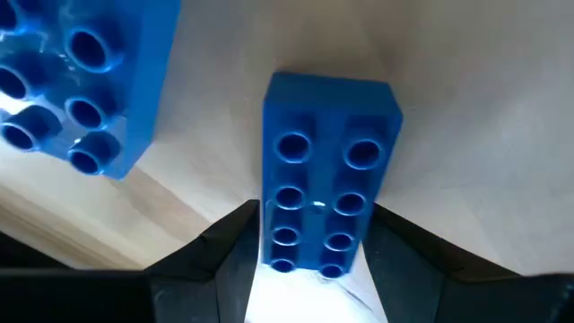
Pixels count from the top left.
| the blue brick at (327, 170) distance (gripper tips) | 39 mm |
